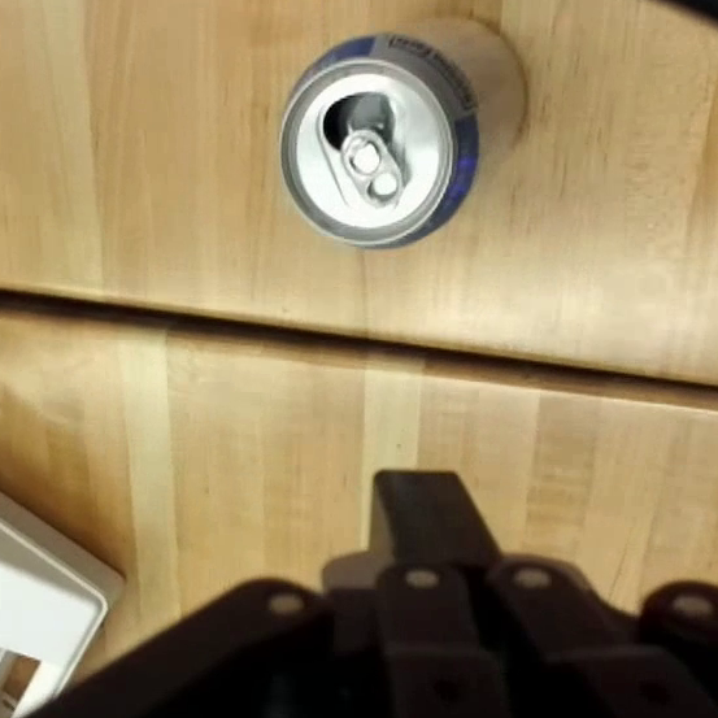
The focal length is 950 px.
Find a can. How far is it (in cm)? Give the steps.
Position in the image: (409, 98)
Endpoints: (319, 58), (471, 184)
Apparent size = sqrt((471 - 319)^2 + (184 - 58)^2) = 197 px
Real size: about 5.7 cm
Distance from the camera = focal length * real size / apparent size = 950 * 5.7 / 197 = 27.5 cm
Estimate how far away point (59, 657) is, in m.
0.53
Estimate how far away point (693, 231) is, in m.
0.37
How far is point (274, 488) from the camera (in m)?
0.49
